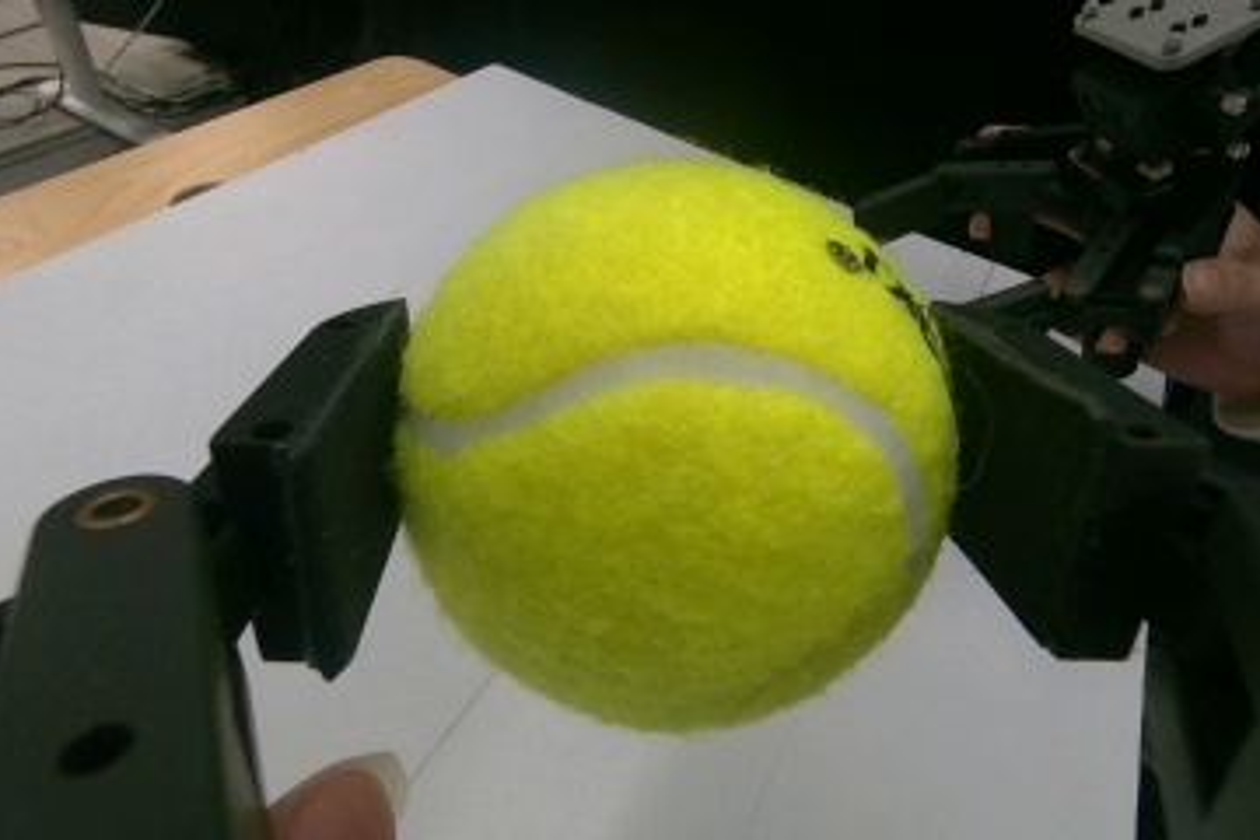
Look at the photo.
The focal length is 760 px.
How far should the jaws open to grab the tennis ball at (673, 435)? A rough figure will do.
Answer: ~67 millimeters
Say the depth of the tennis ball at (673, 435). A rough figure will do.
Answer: ~77 millimeters
